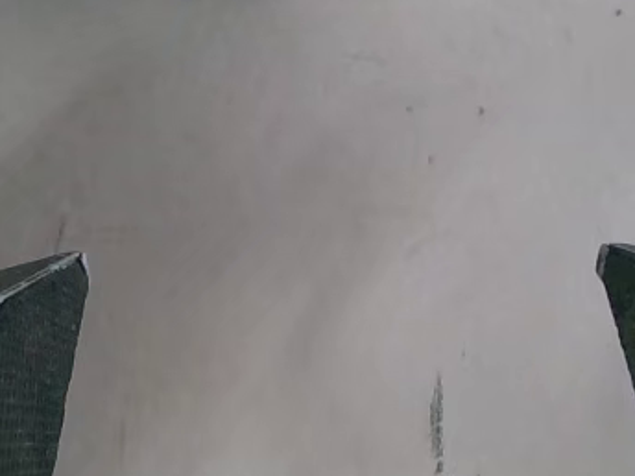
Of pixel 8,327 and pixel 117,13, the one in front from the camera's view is pixel 8,327.
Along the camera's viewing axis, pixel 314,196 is 6.8 in out.
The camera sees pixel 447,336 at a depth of 6.5 in.
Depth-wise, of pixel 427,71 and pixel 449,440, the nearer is pixel 449,440.
